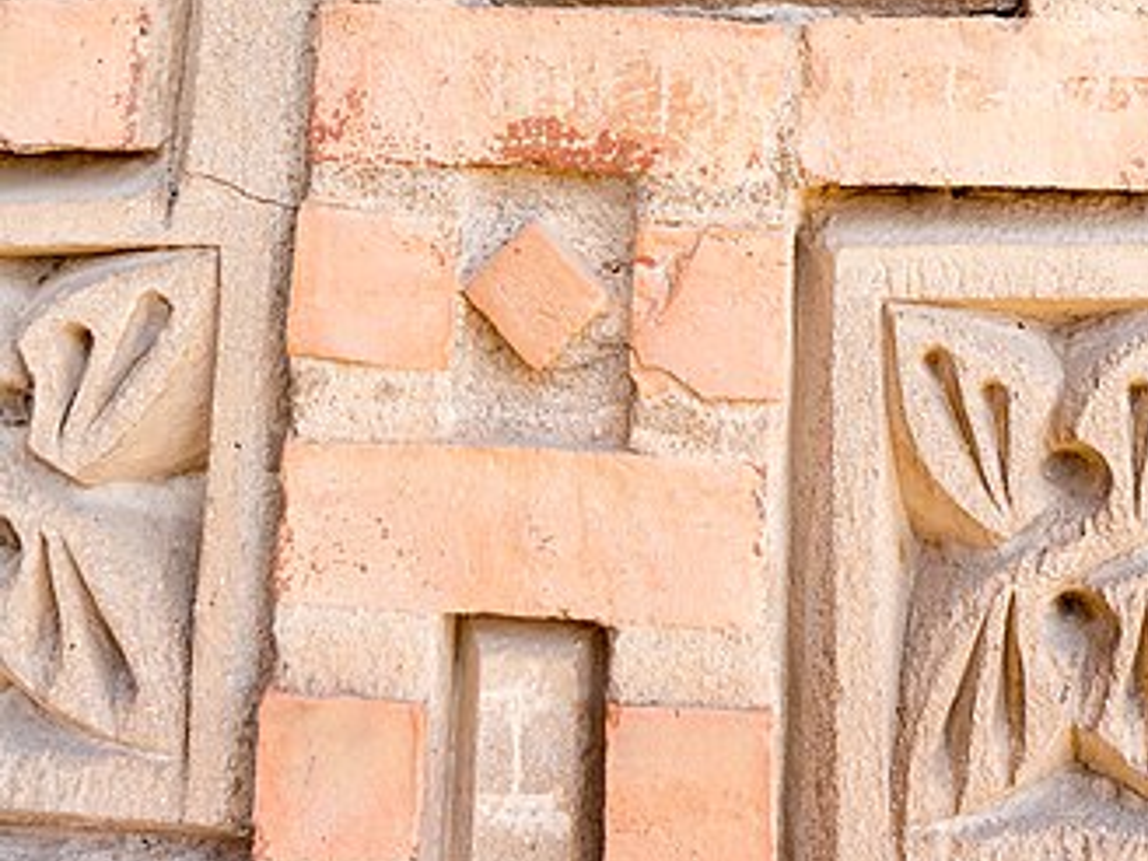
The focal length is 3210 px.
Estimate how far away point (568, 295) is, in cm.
144.5
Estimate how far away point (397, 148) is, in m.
1.459
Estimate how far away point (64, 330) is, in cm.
146.5
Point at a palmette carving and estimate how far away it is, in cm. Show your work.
Position in the image: (1072, 568)
Endpoints: (1065, 330), (1072, 806)
Size in the image = √((1072 - 1065)² + (806 - 330)²) = 476 px
Real size ≈ 21.3 cm
Distance from the camera = focal length · real size / size in the image = 3210 · 21.3 / 476 = 143.6 cm
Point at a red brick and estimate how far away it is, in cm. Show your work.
Position in the image: (523, 533)
Endpoints: (285, 519), (761, 547)
Size in the image = √((761 - 285)² + (547 - 519)²) = 477 px
Real size ≈ 21.1 cm
Distance from the camera = focal length · real size / size in the image = 3210 · 21.1 / 477 = 142.0 cm
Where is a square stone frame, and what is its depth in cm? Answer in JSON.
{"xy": [873, 537], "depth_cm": 143.2}
